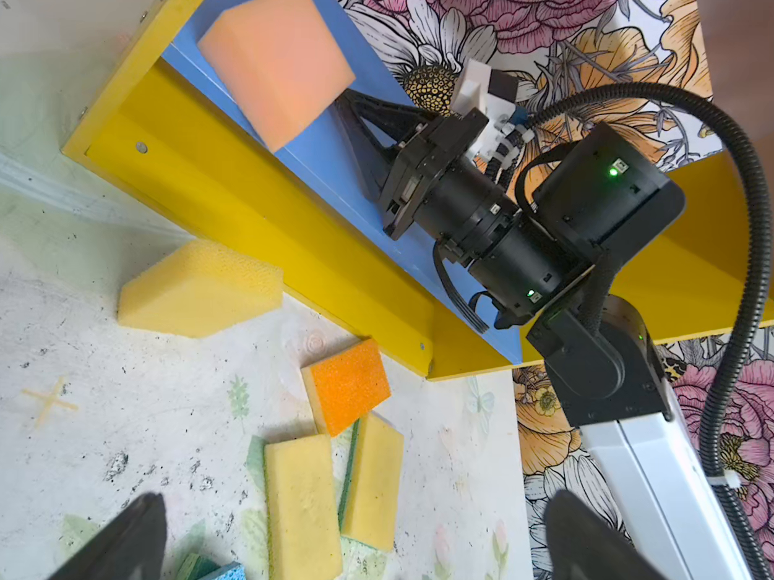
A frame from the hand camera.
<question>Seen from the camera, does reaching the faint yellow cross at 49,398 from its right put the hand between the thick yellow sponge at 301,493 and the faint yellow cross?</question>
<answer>yes</answer>
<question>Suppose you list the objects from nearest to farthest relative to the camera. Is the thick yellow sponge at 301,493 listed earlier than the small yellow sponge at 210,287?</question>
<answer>no</answer>
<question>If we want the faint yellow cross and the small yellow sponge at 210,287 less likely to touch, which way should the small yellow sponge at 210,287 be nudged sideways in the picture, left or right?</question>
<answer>right</answer>
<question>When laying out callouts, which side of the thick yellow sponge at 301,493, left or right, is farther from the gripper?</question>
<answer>left</answer>
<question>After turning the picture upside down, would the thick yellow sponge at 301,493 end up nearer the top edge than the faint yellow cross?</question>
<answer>yes</answer>
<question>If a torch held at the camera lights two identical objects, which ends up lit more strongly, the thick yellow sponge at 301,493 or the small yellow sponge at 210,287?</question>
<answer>the small yellow sponge</answer>
